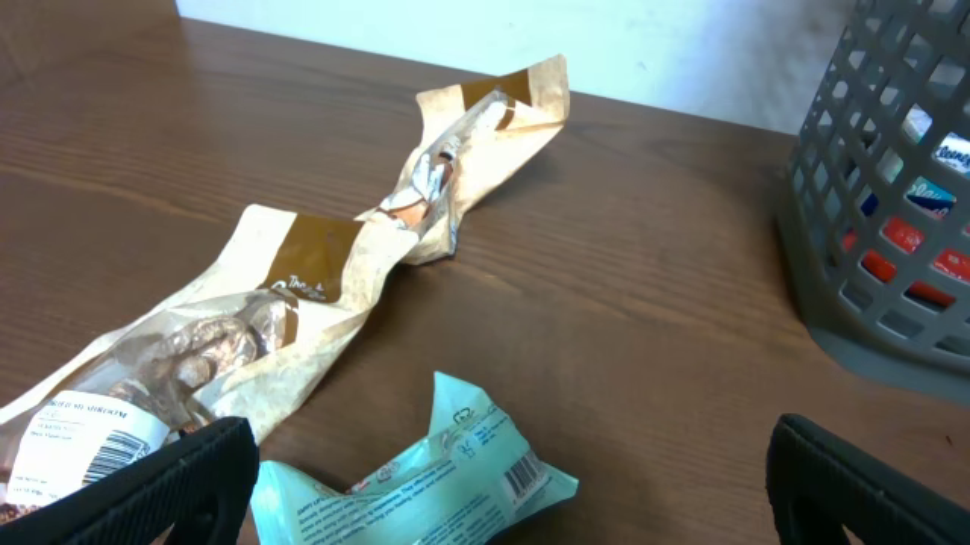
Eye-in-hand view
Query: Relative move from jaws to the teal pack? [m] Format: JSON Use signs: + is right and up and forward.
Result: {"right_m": -0.008, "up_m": -0.082, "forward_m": 0.062}
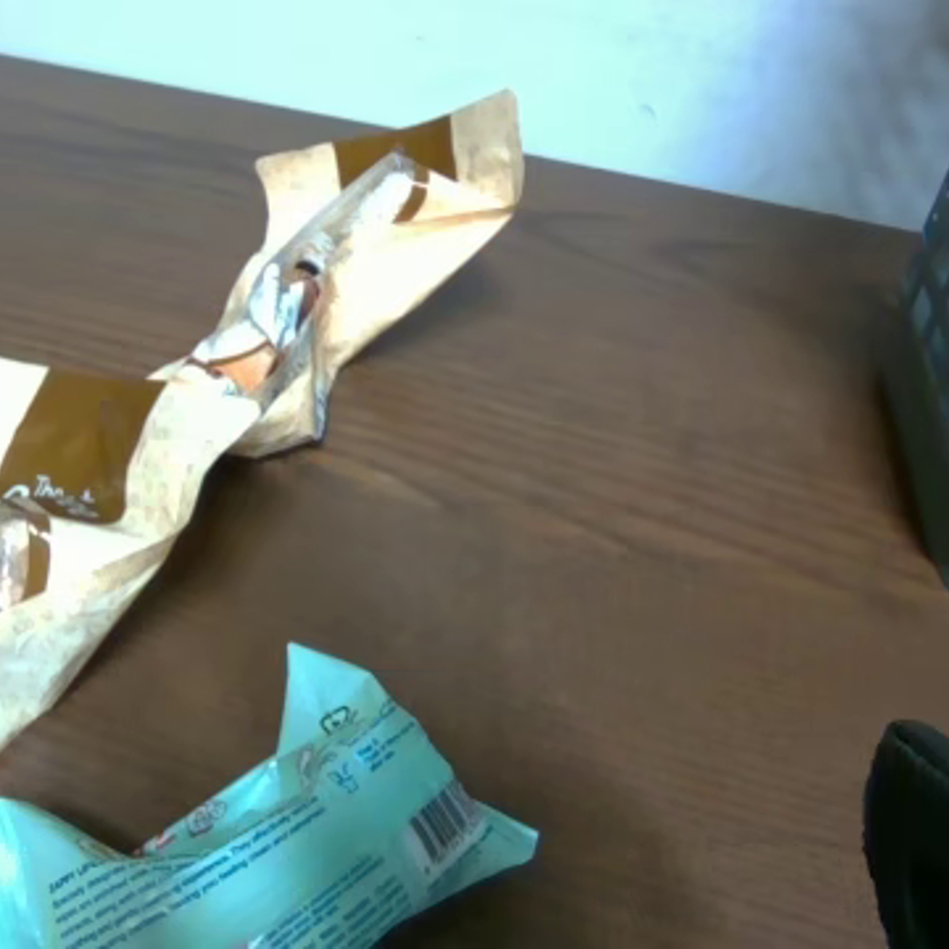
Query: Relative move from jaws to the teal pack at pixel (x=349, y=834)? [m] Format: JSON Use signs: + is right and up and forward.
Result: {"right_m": -0.006, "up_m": -0.082, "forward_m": 0.064}
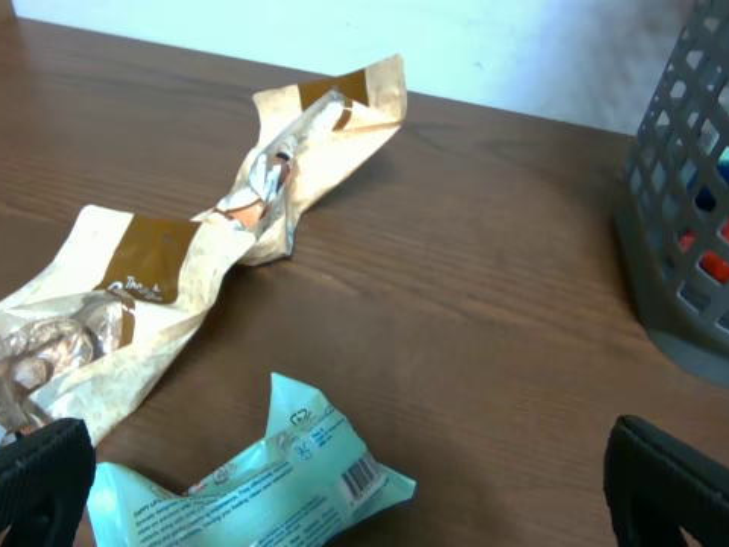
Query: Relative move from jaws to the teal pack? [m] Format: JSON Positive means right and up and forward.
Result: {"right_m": -0.008, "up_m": -0.082, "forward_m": 0.062}
